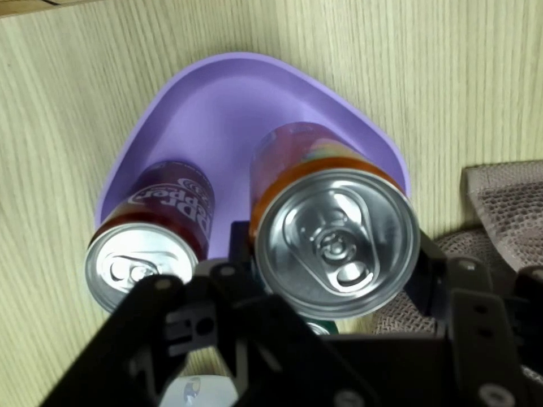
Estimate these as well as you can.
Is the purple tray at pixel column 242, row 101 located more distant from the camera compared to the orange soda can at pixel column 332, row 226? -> Yes
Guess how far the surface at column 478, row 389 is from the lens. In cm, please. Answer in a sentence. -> The surface at column 478, row 389 appears at a camera distance of 7.2 centimeters.
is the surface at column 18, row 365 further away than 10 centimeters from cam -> Yes
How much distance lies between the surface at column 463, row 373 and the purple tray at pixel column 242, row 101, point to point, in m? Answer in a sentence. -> In the real scene, the surface at column 463, row 373 and the purple tray at pixel column 242, row 101 are separated by 0.221 meters, point to point.
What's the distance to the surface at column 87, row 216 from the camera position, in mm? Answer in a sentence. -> From where the picture was taken, the surface at column 87, row 216 is about 287 millimeters away.
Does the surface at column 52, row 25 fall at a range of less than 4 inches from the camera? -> No
